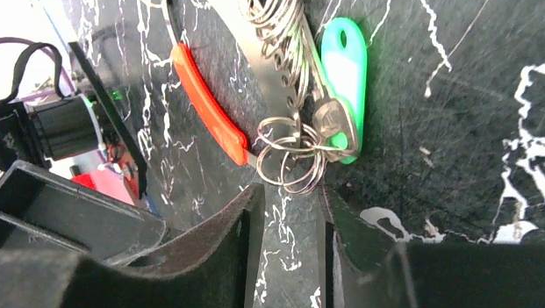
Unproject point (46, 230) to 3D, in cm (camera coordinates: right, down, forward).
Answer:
(-9.7, 3.3, 17.4)

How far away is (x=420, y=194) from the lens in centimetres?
11.4

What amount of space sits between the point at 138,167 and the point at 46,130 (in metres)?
0.099

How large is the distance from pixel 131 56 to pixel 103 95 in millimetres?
142

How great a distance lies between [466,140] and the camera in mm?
96

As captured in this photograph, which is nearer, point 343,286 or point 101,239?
point 343,286

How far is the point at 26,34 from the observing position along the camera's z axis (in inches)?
25.95

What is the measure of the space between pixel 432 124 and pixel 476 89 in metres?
0.017

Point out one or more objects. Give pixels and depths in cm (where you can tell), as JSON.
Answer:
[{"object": "keyring", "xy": [296, 53]}, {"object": "green-tagged key", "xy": [346, 81], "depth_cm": 12.0}]

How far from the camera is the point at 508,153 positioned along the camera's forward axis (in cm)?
8.8

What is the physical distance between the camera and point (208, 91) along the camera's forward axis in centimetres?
20.3

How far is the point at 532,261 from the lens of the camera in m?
0.031

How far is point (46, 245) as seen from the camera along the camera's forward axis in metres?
0.172

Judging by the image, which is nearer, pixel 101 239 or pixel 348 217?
pixel 348 217

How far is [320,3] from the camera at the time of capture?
0.403 ft

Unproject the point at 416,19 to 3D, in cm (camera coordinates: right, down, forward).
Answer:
(3.8, -3.6, 9.7)

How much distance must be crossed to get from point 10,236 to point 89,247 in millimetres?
40

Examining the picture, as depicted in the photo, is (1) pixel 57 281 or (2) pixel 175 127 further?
(2) pixel 175 127
